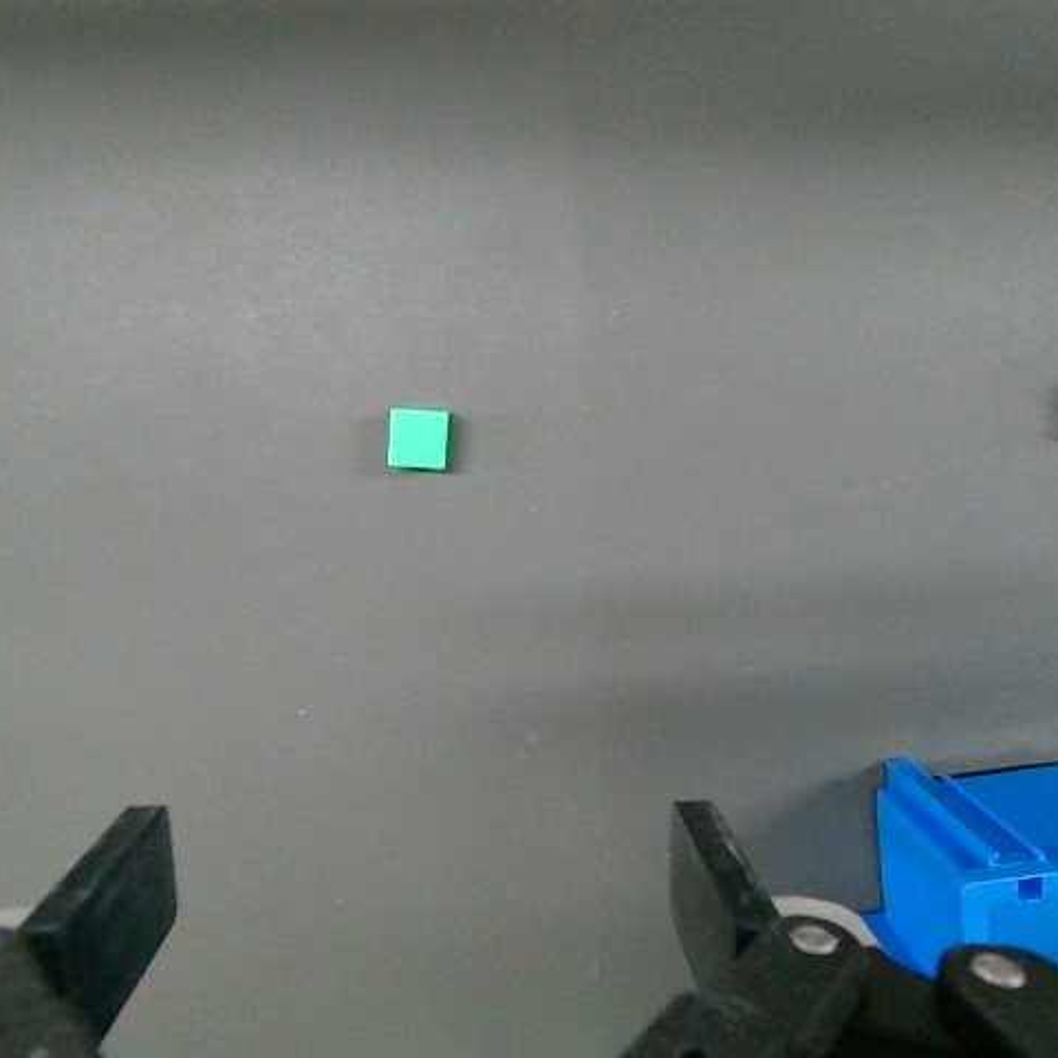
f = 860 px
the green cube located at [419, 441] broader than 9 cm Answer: No
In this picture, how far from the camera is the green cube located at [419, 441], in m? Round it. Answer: Maybe 0.53 m.
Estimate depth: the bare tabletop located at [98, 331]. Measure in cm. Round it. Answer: Its depth is about 55 cm.
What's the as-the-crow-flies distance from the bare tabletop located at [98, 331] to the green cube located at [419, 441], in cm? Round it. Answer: It comes to 22 cm.
